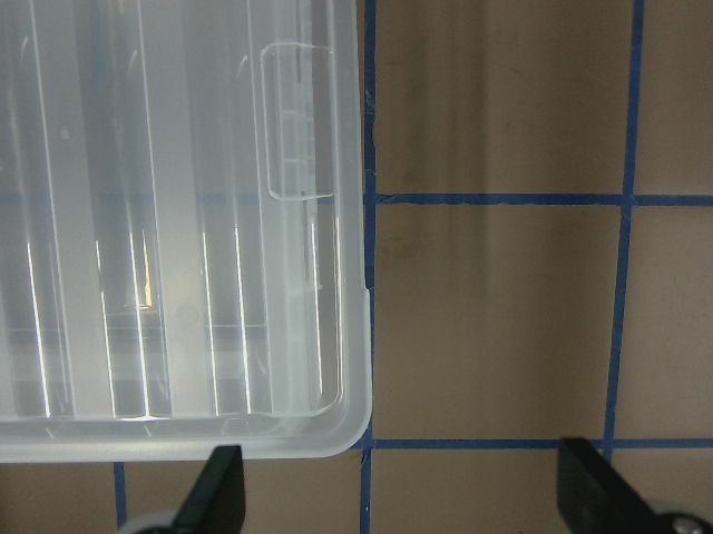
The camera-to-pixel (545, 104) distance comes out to 465 mm.
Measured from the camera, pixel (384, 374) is 498 mm away.
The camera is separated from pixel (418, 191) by 475 mm.
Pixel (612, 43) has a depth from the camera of 458 mm.
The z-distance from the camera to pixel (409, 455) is 509 mm.
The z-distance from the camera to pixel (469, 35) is 457 mm.
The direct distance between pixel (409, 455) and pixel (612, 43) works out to 429 mm.
